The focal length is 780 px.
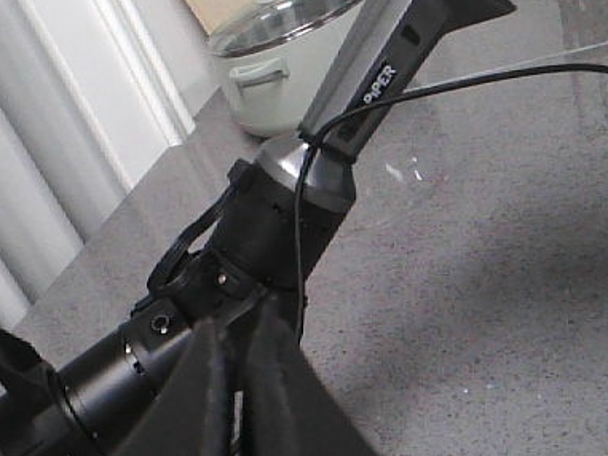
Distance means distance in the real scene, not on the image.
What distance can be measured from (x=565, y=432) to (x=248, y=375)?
42.2 centimetres

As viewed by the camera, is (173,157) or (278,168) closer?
(278,168)

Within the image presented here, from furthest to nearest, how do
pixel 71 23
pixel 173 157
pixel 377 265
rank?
pixel 173 157 > pixel 71 23 > pixel 377 265

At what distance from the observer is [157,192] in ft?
3.305

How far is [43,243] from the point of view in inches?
36.35

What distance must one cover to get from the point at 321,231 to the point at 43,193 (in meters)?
0.599

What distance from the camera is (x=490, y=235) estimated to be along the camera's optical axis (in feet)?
2.178

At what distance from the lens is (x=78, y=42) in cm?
100.0

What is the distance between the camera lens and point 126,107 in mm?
1069

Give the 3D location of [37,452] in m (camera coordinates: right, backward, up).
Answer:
(-0.123, -0.368, -0.103)

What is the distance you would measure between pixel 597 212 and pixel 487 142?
0.174 meters

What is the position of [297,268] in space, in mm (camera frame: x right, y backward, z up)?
(-3, -404, -20)

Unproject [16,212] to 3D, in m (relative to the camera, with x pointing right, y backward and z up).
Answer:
(-0.334, -0.896, 0.017)

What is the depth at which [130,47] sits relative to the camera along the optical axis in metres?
1.068

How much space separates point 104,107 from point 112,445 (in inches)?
28.22

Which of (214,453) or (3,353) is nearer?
(214,453)

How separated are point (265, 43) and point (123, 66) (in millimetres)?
275

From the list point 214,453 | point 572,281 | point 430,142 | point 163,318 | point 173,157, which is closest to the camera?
point 214,453

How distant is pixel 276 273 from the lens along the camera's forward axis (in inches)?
16.00

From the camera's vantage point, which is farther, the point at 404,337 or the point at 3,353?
the point at 404,337

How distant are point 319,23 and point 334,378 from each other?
0.452 metres

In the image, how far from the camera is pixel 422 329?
60.1cm

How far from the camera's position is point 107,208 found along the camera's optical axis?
102.0 centimetres
